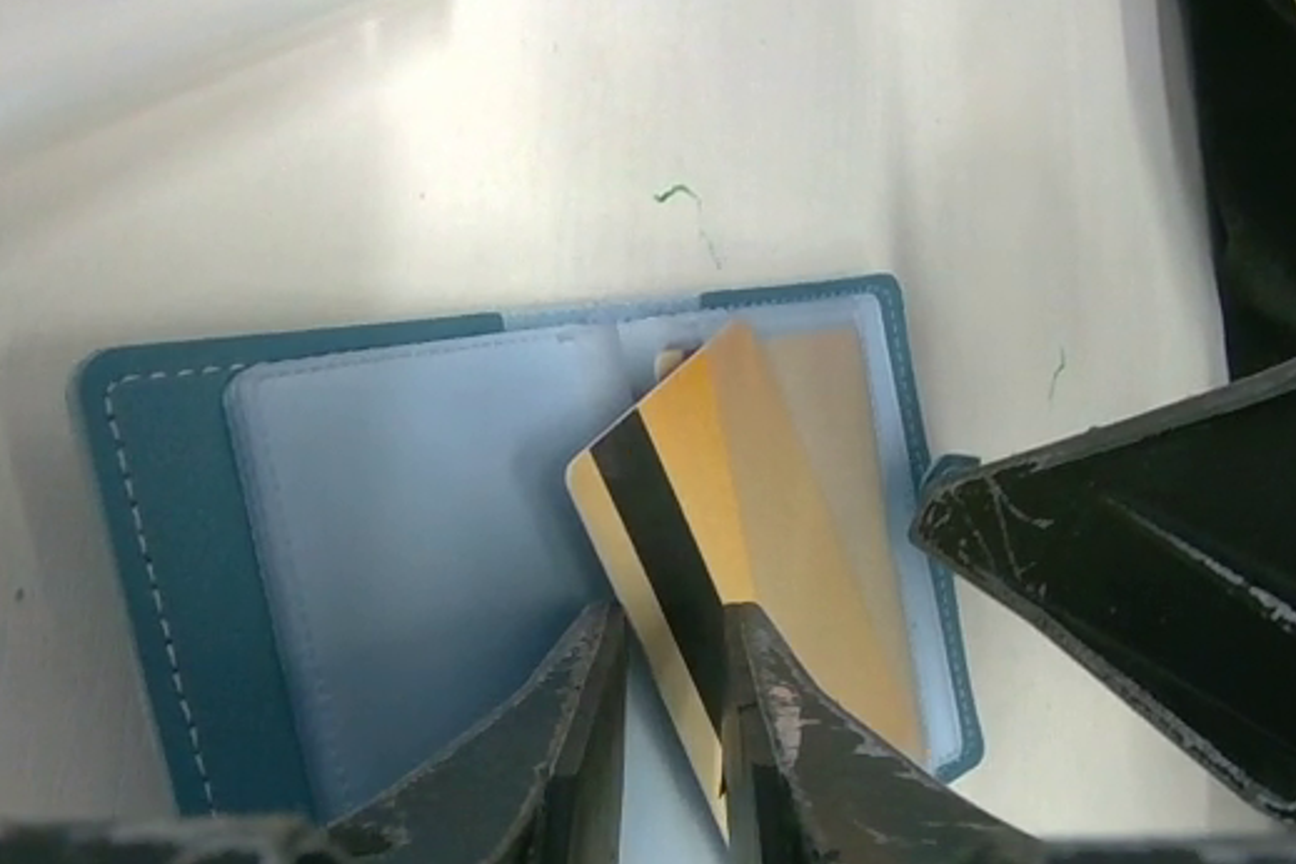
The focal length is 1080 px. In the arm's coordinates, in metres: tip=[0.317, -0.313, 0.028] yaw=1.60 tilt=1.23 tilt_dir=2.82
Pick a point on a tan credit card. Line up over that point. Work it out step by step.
Tan credit card: pixel (727, 495)
Going straight down, the gripper lands at: (645, 630)
Offset right in the image: about 0.018 m
Offset up in the image: about 0.022 m
Image right, in the arm's axes = (cos(yaw), sin(yaw)) = (cos(1.60), sin(1.60)) = (-0.029, 1.000)
Image up, in the arm's axes = (-sin(yaw), cos(yaw)) = (-1.000, -0.029)
Move = offset right * image right + offset up * image up = 0.018 * (-0.029, 1.000) + 0.022 * (-1.000, -0.029) = (-0.023, 0.017) m
Goal = tip + move = (0.317, -0.313) + (-0.023, 0.017) = (0.294, -0.296) m
Length of the move = sqrt((-0.023)^2 + 0.017^2) = 0.029 m
Lined up before the move (within 0.02 m)? 0.029 >= 0.02, so no
